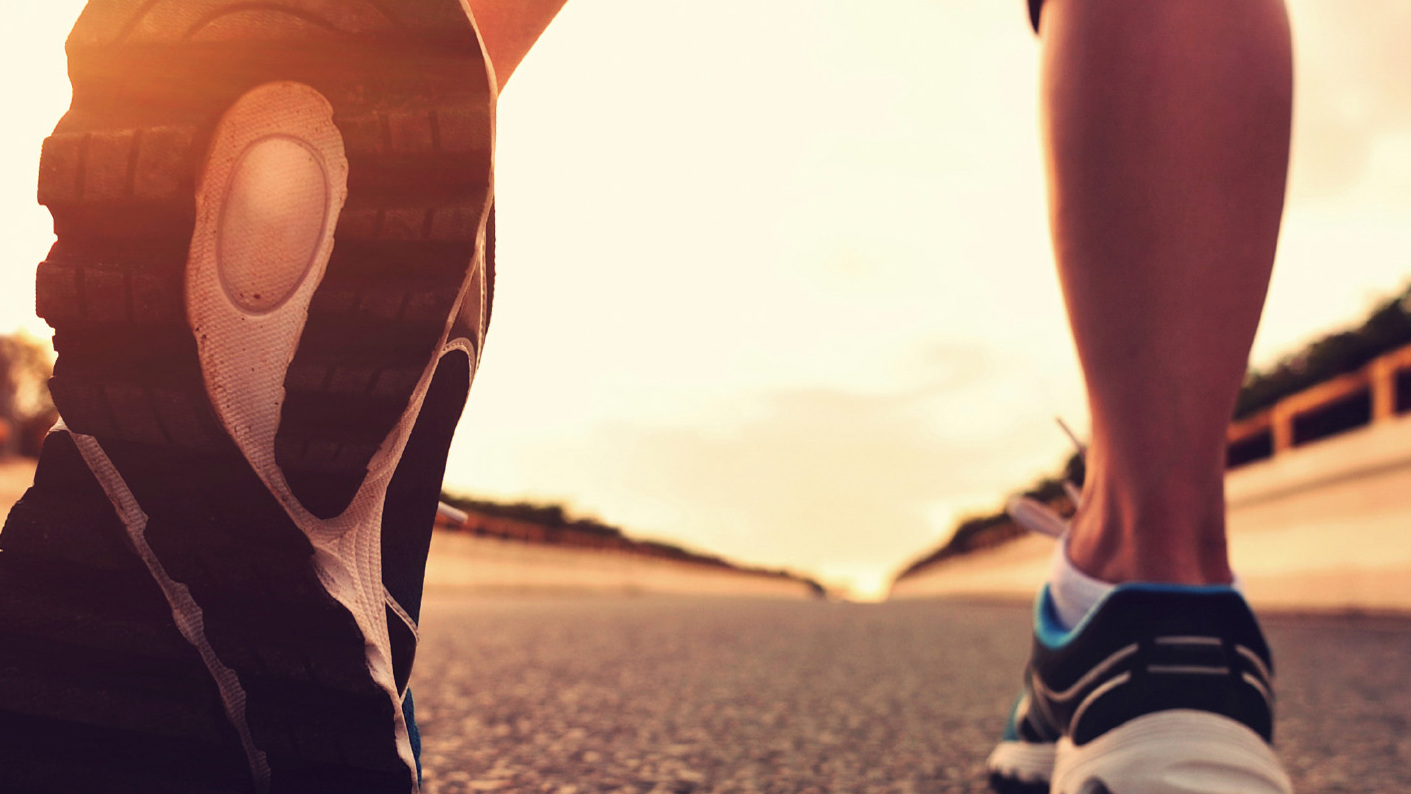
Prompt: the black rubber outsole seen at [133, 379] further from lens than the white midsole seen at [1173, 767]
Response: No

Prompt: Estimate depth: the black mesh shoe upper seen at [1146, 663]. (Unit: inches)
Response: 19.8

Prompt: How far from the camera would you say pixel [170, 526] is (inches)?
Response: 13.9

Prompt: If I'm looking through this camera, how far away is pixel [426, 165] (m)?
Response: 0.367

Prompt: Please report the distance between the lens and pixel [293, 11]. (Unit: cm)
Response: 36.1

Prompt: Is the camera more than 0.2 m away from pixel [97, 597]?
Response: Yes

